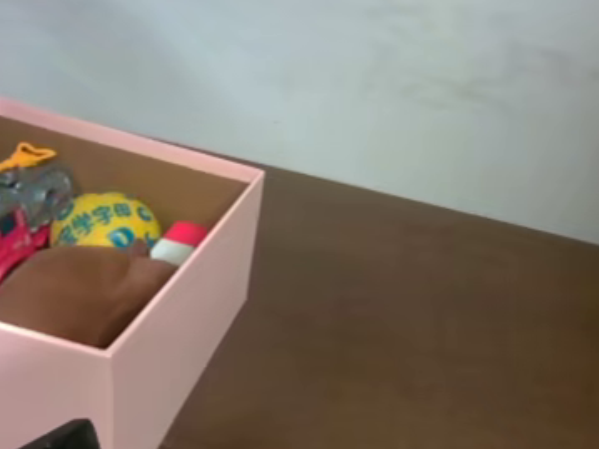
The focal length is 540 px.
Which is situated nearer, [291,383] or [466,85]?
[291,383]

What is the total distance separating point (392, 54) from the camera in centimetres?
56.3

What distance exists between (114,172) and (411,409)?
0.252 metres

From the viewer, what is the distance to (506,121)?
1.882 ft

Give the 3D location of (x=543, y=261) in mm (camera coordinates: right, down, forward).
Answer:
(262, 39, 553)

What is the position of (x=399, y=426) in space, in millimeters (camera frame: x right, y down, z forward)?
(61, 123, 319)

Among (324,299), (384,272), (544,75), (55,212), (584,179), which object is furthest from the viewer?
(584,179)

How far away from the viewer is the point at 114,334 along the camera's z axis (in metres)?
0.254

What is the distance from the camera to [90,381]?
0.200 metres

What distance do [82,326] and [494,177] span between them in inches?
19.15

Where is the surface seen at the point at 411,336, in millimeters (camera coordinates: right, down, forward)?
(85, 85, 400)

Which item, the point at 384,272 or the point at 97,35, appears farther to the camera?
the point at 97,35

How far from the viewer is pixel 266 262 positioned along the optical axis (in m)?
0.455

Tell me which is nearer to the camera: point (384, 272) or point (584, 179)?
point (384, 272)

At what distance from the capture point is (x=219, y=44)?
0.586 meters

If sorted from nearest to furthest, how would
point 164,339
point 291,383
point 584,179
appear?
point 164,339
point 291,383
point 584,179

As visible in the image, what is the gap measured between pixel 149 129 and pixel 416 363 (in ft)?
1.377

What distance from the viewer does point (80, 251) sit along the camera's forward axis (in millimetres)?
297

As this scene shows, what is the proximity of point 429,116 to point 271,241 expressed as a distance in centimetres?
23.4

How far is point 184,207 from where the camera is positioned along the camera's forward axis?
381 millimetres

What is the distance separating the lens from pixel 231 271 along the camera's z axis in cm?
34.2

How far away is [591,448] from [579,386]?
0.061 meters
